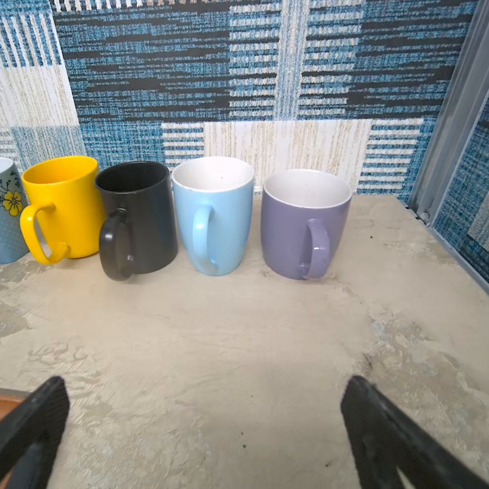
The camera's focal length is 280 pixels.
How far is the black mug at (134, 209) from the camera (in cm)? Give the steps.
Actual size ≈ 12.3 cm
Endpoints: (129, 162), (141, 274)
Size in pixels = √((141 - 129)² + (274 - 162)²) = 113 px
Depth = focal length · actual size / size in pixels = 280 · 12.3 / 113 = 30.5 cm
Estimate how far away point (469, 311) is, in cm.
26.5
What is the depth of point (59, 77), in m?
0.446
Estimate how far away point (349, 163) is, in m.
0.456
